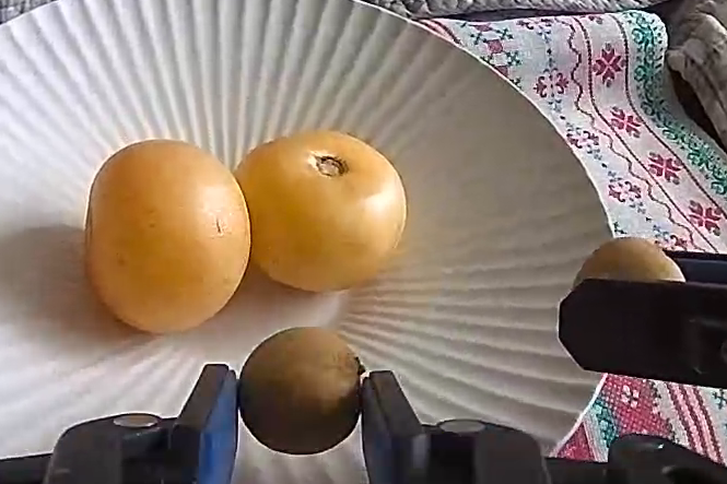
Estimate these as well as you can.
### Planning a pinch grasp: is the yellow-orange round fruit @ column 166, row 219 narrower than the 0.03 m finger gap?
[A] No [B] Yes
[A] No

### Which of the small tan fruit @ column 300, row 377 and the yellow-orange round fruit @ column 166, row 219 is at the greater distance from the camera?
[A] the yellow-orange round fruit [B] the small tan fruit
[A] the yellow-orange round fruit

